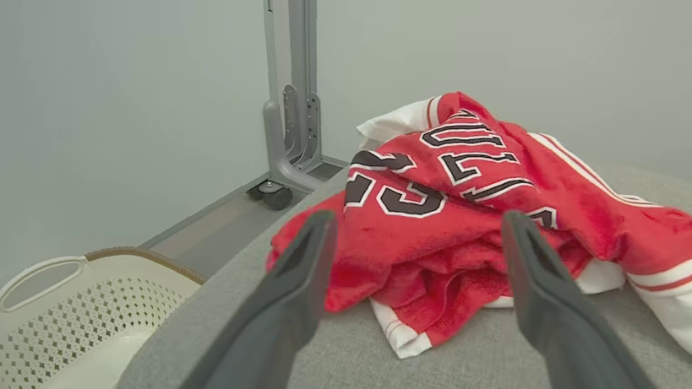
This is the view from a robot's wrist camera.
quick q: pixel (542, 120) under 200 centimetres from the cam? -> yes
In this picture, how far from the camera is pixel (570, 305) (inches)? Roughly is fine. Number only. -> 3
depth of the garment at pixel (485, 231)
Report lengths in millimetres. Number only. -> 241
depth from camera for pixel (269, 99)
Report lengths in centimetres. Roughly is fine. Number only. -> 84
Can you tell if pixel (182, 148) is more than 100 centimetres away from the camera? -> no
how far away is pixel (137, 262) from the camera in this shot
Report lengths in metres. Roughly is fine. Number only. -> 0.62
